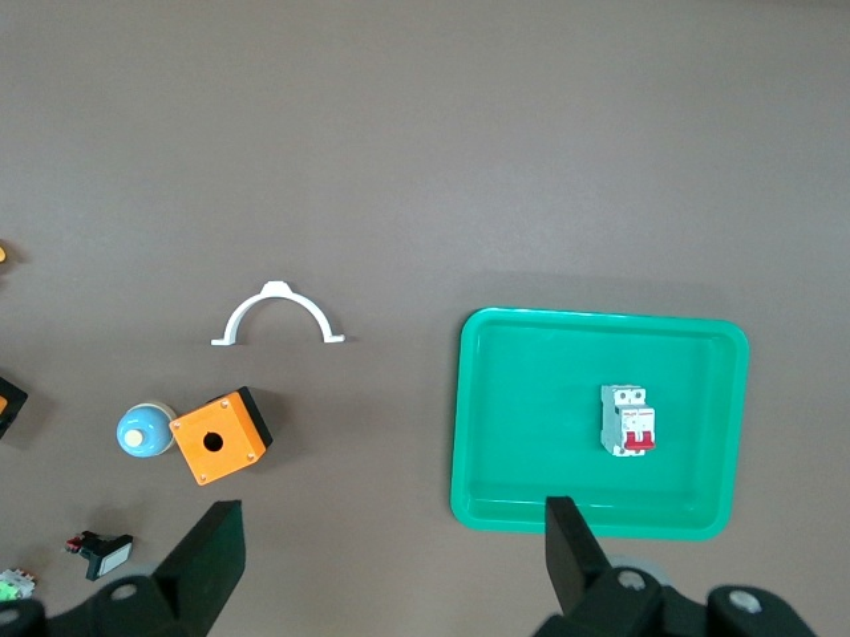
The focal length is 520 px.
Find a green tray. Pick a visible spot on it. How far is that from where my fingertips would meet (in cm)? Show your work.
Where the fingertips would meet: at (394, 507), depth ≈ 16.4 cm
Green tray: at (535, 365), depth ≈ 61.1 cm
Forward = object depth − fingertip depth = 61.1 − 16.4 = 44.7 cm
Right of the fingertips ≈ 13.9 cm
Down from the fingertips ≈ -0.6 cm
Straight-line distance = √(forward² + right² + down²) = √(44.7² + 13.9² + (-0.6)²) = 46.8 cm
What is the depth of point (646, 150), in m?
0.59
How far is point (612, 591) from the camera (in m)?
0.10
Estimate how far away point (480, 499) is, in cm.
62.0
